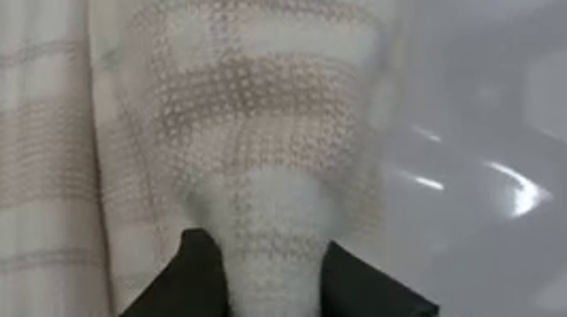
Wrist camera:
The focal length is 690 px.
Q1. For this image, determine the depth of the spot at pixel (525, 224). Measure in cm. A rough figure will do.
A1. Depth: 20 cm.

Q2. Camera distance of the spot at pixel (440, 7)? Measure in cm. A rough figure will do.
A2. Somewhere near 20 cm.

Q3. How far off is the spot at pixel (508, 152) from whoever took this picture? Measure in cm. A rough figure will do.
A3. I'd estimate 20 cm.

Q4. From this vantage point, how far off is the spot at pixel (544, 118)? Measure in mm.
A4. Estimated at 216 mm.

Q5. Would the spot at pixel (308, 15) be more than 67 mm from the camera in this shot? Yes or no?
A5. Yes.

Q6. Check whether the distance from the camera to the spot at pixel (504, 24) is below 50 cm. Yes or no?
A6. Yes.

